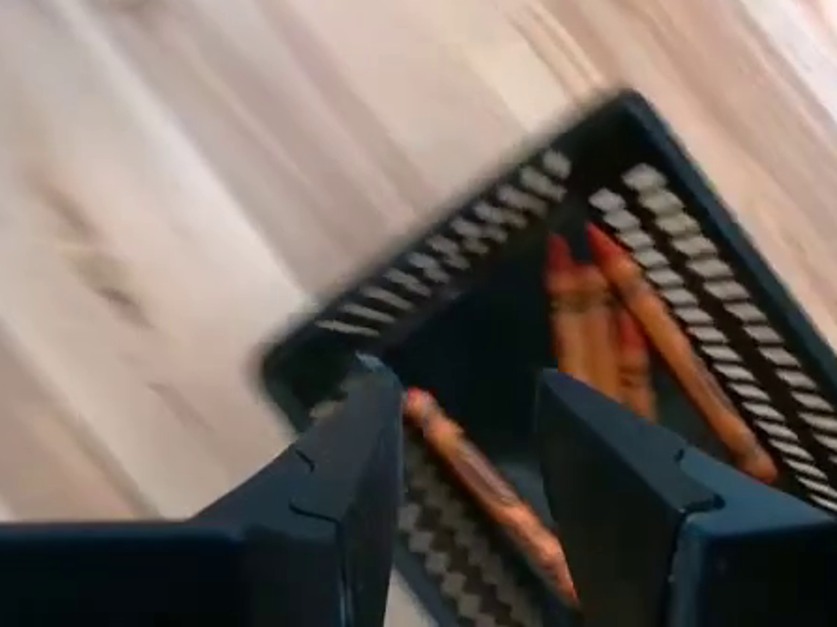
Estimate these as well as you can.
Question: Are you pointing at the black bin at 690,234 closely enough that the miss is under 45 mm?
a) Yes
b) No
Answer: b) No

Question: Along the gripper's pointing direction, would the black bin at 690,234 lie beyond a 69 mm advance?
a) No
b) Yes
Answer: a) No

